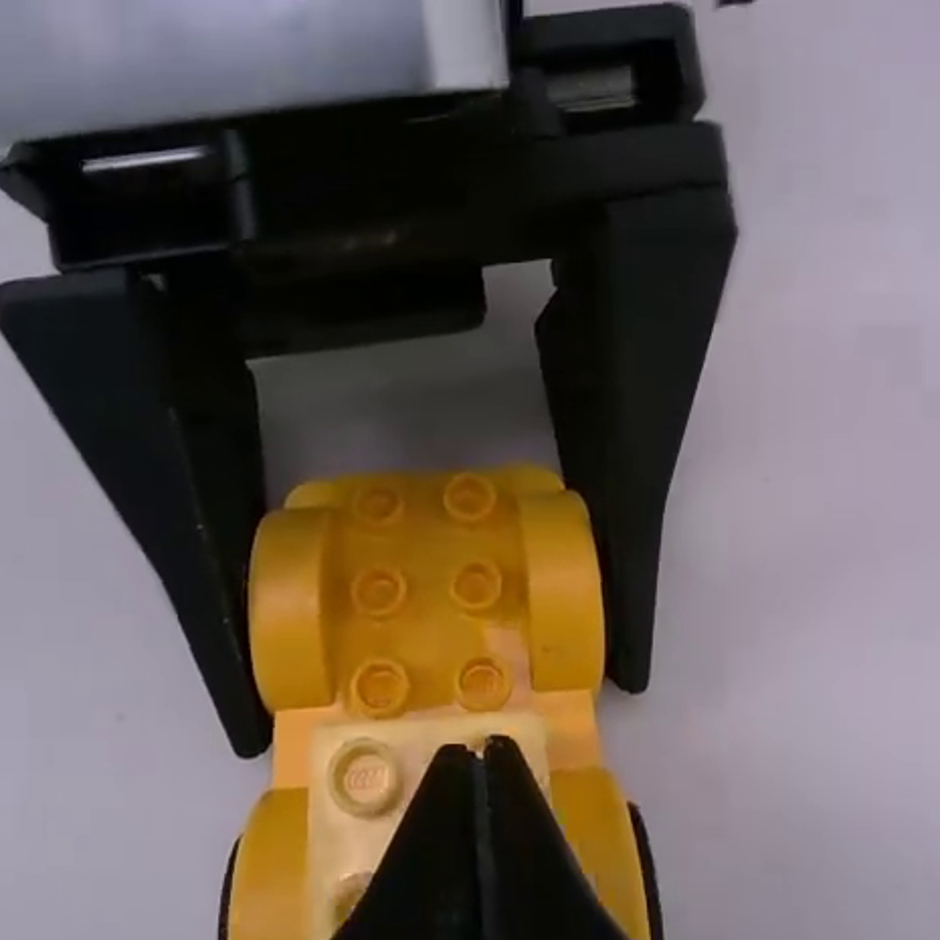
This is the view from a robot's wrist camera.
Prompt: Is the gap between the fingertips and the pale yellow block at 362,811 smaller than 40mm? Answer in JSON.
Response: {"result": true}

